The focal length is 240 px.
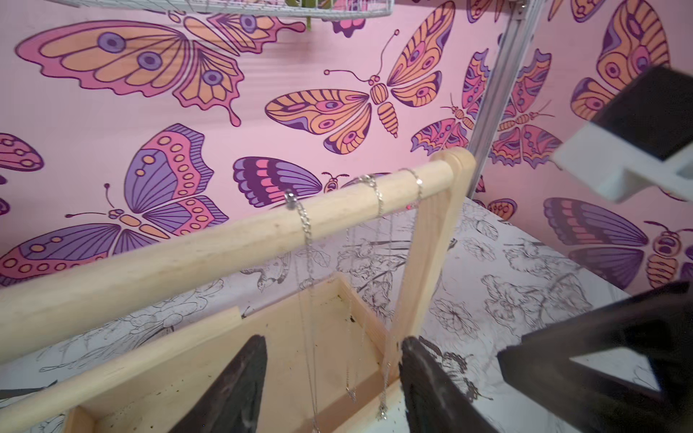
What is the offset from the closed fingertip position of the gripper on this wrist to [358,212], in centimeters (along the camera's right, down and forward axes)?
(1.1, -5.0, 1.6)

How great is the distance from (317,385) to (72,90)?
0.426 metres

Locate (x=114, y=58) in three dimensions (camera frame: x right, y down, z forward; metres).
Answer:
(-0.259, -0.170, 0.286)

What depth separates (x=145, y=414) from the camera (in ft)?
0.806

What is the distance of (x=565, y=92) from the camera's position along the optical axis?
17.55 inches

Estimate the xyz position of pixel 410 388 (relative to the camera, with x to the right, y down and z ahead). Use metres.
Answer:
(0.026, 0.057, 0.084)

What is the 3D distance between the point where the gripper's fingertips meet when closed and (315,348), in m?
0.238

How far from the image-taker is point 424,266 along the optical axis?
0.174 metres

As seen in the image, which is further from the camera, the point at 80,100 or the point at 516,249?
the point at 516,249

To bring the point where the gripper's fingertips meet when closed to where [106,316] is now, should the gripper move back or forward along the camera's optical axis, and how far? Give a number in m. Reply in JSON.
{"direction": "back", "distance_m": 0.018}

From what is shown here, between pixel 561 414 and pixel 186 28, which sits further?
pixel 186 28

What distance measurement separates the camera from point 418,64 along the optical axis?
450 mm

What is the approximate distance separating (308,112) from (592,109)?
19.24 inches

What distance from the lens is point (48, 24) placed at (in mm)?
256

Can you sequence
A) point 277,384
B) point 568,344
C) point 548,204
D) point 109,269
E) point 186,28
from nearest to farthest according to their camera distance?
point 109,269
point 568,344
point 277,384
point 186,28
point 548,204

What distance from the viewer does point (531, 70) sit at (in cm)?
48.6

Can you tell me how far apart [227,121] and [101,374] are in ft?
1.014

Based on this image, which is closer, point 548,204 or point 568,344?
point 568,344

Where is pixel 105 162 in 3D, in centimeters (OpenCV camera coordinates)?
(-30.4, -6.2, 32.2)

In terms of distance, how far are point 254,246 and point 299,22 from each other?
1.205ft

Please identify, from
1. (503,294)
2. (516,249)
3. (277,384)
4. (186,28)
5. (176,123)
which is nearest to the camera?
(277,384)

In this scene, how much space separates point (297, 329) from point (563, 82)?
611mm

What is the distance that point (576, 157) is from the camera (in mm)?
113

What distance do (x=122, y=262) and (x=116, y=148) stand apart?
1.114 ft

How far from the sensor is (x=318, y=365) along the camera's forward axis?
0.949 feet

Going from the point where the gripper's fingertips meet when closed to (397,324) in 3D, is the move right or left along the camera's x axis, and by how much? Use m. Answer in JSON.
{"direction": "right", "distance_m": 0.057}

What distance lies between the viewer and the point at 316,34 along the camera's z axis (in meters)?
0.360
